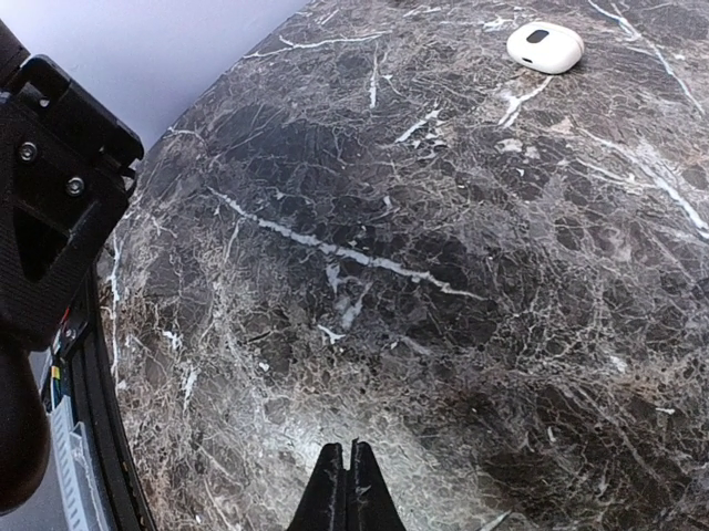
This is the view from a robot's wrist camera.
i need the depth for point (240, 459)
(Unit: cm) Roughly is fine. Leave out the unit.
19
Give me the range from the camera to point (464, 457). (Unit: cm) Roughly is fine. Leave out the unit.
14
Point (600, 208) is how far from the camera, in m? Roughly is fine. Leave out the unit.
0.16
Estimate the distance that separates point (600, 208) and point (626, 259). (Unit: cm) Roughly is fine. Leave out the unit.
3
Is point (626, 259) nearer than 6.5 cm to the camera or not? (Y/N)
N
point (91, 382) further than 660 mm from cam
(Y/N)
N
